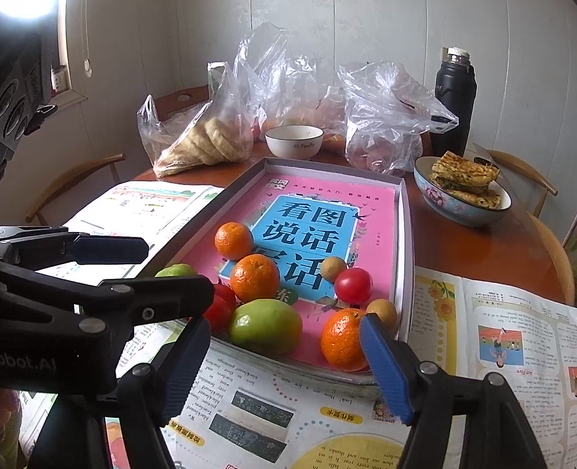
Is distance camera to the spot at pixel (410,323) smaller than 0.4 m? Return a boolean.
true
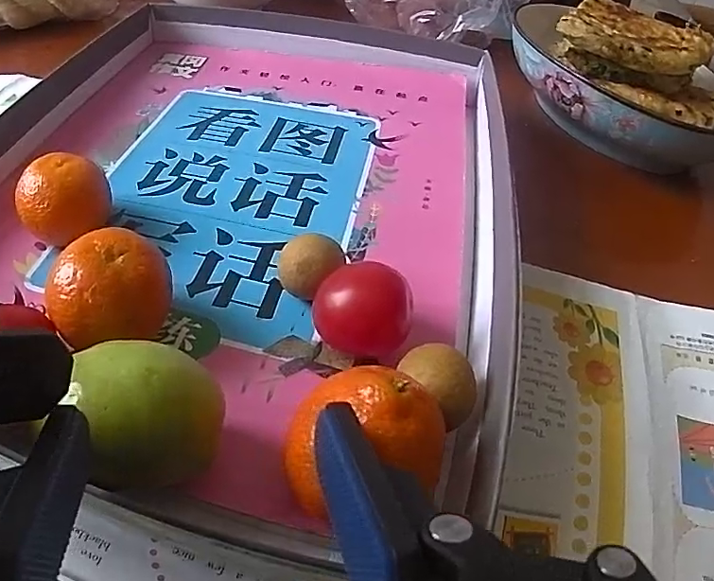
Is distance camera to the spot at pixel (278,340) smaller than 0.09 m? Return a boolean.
false
